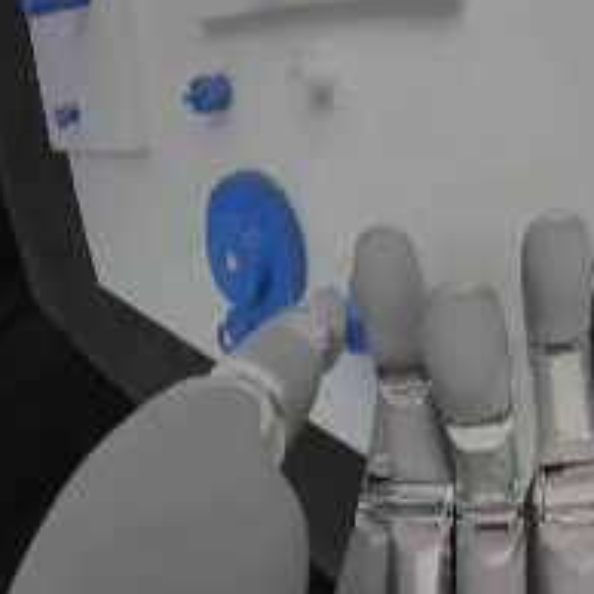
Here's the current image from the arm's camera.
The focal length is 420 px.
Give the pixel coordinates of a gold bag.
I can't see the gold bag here.

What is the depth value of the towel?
I can't spot any towel.

